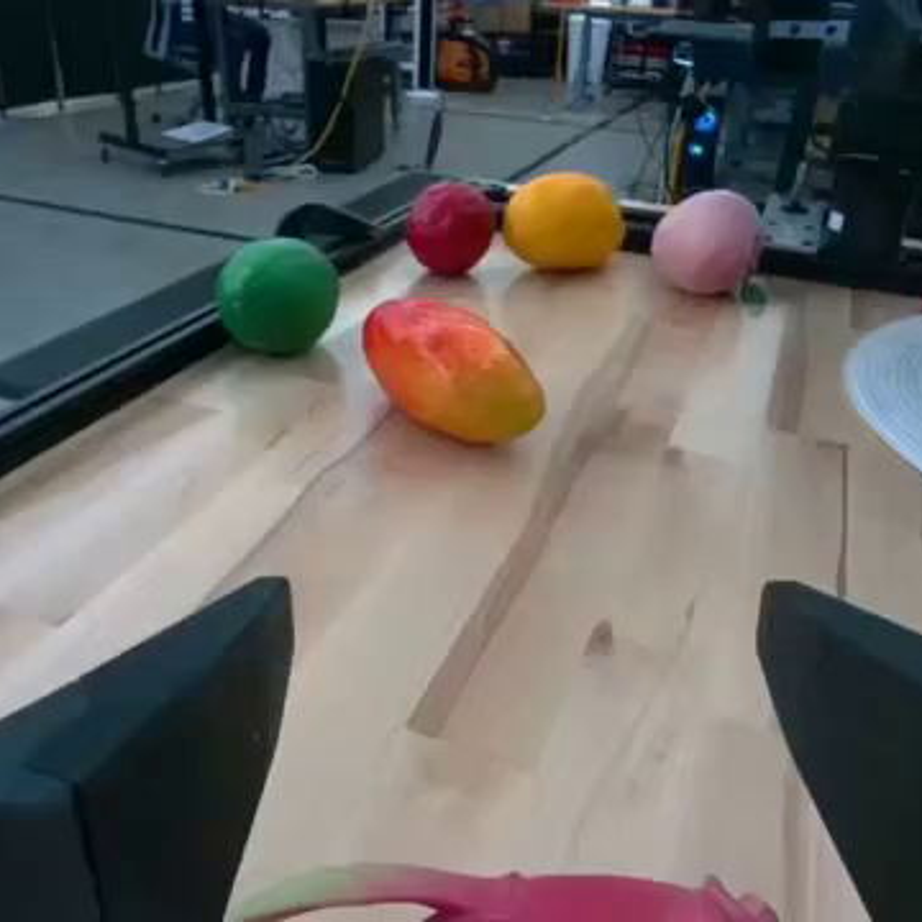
- Grasp planning: width of the yellow fruit at (564, 221), in meters?
- Roughly 0.089m
- What would you say the width of the orange-red fruit at (452, 370) is, in meters?
- Roughly 0.060m
- From this photo, how wide is the red fruit at (452, 218), in meters?
- Roughly 0.065m
